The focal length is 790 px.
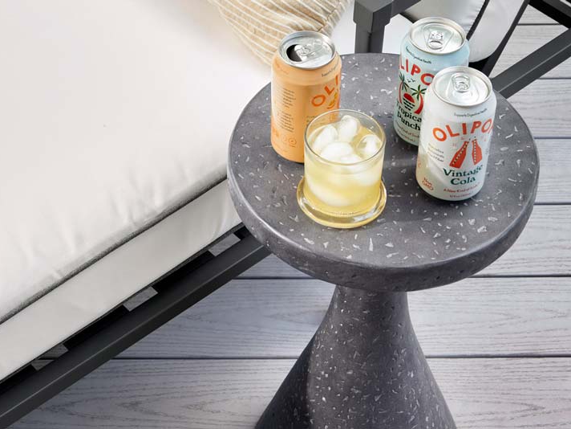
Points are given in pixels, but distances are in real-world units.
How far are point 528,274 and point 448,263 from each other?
71 centimetres

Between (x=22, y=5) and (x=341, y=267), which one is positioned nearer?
(x=341, y=267)

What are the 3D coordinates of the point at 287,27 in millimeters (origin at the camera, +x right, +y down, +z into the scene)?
(3, -240, 1011)

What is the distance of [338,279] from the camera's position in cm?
77

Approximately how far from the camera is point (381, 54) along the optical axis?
0.97 metres

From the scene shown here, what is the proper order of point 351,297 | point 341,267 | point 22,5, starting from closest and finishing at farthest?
point 341,267, point 351,297, point 22,5

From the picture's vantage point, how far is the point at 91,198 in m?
0.93

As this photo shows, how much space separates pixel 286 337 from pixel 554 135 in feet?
2.40

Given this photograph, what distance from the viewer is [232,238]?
4.86ft

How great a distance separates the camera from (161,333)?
1.35 meters

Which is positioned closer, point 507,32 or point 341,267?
point 341,267

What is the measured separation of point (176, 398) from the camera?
4.16 ft

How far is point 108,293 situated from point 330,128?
371 millimetres

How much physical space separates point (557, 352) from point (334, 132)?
725mm

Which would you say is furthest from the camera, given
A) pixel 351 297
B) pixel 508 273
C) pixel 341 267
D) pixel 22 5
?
pixel 508 273

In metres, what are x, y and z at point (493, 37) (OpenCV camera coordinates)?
(0.32, -0.27, 1.20)

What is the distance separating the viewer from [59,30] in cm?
111

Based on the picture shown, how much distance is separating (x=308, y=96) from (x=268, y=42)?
28cm

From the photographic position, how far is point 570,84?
1.72 metres

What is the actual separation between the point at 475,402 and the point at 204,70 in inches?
26.4

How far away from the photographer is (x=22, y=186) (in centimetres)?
92

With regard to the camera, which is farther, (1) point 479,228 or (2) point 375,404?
(2) point 375,404

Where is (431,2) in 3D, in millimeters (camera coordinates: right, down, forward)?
(219, -317, 1175)
